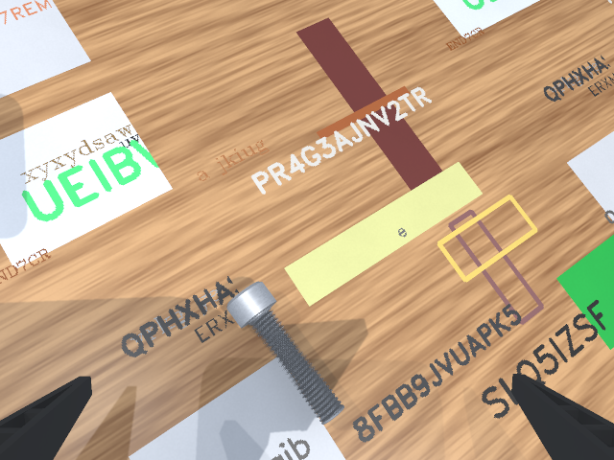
gap fingertips point x=261, y=254:
7.6 cm
fingertip proximity winner point x=114, y=317 vs the bolt at x=259, y=316:
the bolt at x=259, y=316
L/R of point x=374, y=286 w.r.t. gripper:
right
remaining stroke from the fingertips to point x=374, y=286:
7.4 cm
